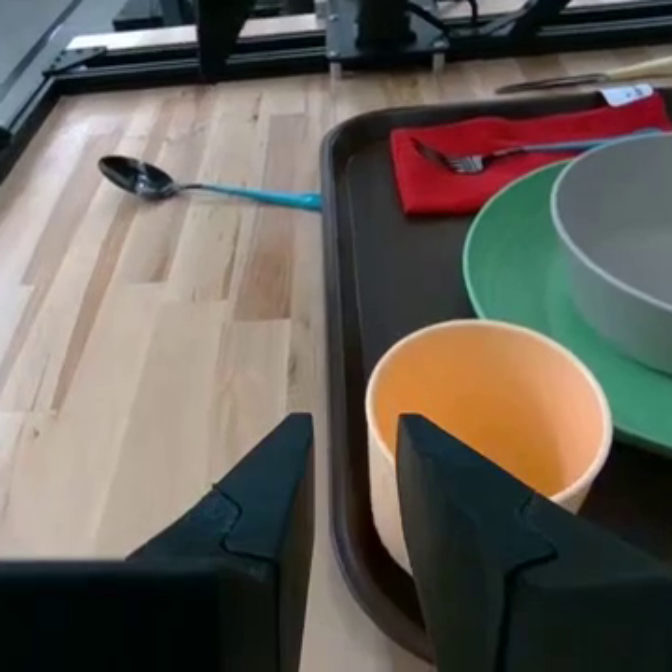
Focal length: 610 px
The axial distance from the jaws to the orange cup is fourteen centimetres.
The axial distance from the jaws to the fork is forty-one centimetres.
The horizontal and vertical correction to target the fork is twelve centimetres right and two centimetres up.
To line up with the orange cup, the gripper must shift right.
